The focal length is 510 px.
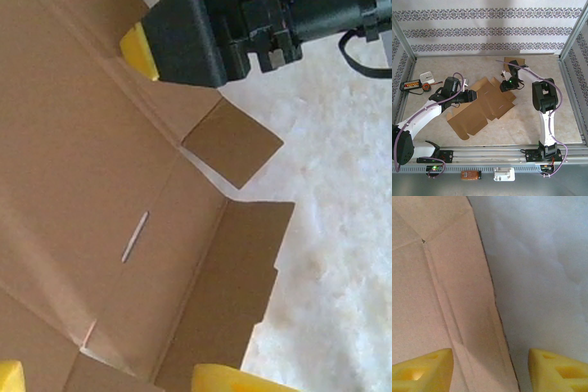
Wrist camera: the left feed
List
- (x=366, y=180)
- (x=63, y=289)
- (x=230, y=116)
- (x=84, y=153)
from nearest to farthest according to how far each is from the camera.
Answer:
(x=63, y=289)
(x=84, y=153)
(x=230, y=116)
(x=366, y=180)

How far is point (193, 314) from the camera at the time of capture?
32.7cm

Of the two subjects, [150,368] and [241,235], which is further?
[241,235]

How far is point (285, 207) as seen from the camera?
350 millimetres

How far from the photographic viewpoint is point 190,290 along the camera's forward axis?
34.0 centimetres

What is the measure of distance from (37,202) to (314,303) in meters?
0.276

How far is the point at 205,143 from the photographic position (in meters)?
0.355

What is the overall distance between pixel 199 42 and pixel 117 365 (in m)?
0.185

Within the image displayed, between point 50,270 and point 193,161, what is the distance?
0.142 meters

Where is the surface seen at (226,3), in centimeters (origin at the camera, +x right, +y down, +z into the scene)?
(1.5, -9.7, 26.1)

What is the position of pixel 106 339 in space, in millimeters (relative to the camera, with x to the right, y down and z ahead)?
(-51, 83, 285)

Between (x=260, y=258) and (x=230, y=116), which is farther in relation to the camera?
(x=230, y=116)

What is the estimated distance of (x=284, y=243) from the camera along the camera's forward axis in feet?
1.426

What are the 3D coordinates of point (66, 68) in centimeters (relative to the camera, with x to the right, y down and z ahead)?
(-7.7, -7.6, 29.4)

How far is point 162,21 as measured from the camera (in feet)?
0.884

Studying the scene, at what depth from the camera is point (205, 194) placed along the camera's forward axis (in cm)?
36.9

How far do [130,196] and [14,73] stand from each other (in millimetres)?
102

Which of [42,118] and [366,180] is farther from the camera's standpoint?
[366,180]

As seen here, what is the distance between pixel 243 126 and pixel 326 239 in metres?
0.181

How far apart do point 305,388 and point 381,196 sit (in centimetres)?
24.7

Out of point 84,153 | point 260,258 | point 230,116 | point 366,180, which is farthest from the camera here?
point 366,180

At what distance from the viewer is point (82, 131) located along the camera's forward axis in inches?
11.66

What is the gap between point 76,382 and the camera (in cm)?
26.5
